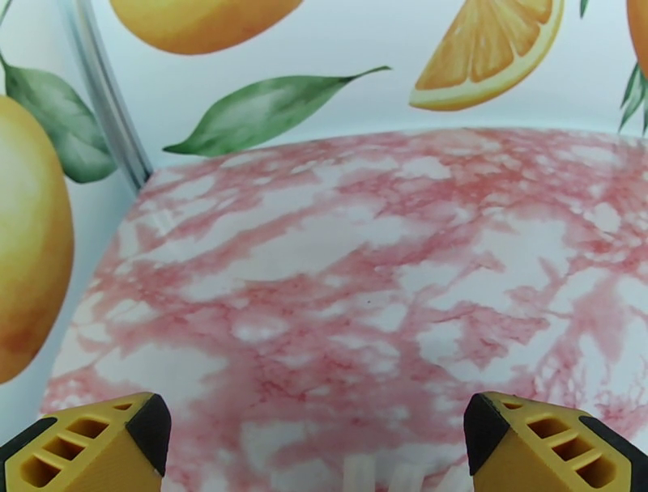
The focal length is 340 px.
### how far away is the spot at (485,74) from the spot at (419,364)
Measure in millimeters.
~349 millimeters

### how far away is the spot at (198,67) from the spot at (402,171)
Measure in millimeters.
~267 millimeters

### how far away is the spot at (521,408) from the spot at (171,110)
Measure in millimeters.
~455 millimeters

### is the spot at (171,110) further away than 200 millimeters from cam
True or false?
True.

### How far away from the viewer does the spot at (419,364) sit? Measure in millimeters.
About 179 millimeters from the camera.

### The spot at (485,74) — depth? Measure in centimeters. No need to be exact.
33 centimeters from the camera.

